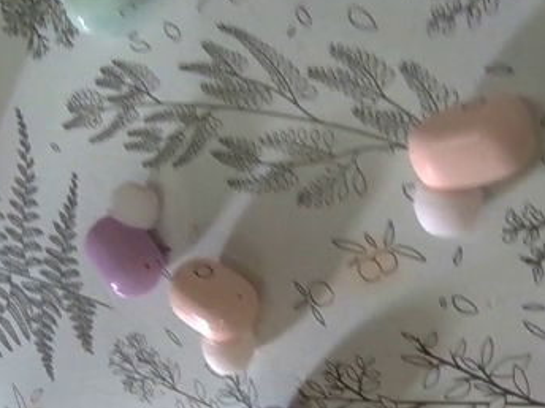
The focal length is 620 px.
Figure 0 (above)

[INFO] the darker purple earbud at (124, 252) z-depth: 146 mm
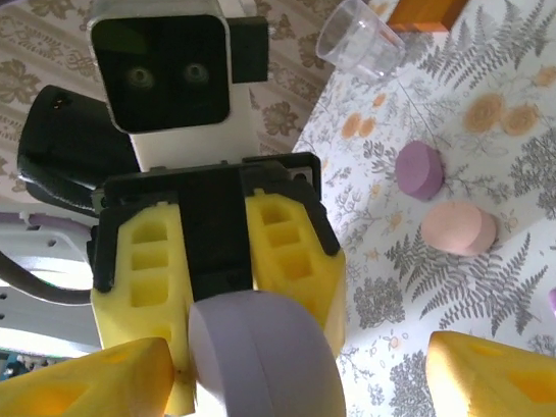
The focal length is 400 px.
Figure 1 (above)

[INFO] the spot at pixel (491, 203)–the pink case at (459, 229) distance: 41 mm
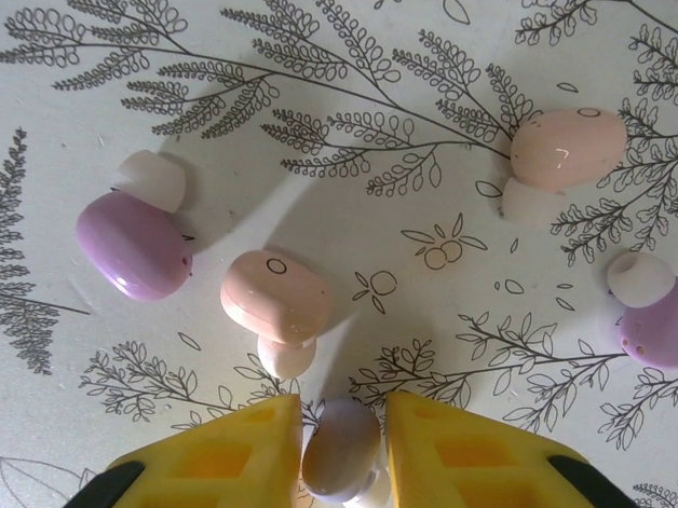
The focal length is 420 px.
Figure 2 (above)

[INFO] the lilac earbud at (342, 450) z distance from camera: 86 mm
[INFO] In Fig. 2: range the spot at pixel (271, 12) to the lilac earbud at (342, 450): 88 mm
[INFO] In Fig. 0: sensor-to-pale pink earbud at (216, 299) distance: 133 mm
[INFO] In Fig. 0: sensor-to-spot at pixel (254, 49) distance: 139 mm
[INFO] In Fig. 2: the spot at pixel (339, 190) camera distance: 88 mm
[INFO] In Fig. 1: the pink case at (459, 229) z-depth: 304 mm
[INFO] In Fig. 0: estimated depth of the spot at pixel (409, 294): 125 mm
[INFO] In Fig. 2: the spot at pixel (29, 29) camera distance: 76 mm
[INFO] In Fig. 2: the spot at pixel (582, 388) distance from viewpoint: 105 mm
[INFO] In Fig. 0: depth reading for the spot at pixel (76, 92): 166 mm
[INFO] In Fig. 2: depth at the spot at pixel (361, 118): 86 mm
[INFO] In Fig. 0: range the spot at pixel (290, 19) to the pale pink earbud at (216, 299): 62 mm
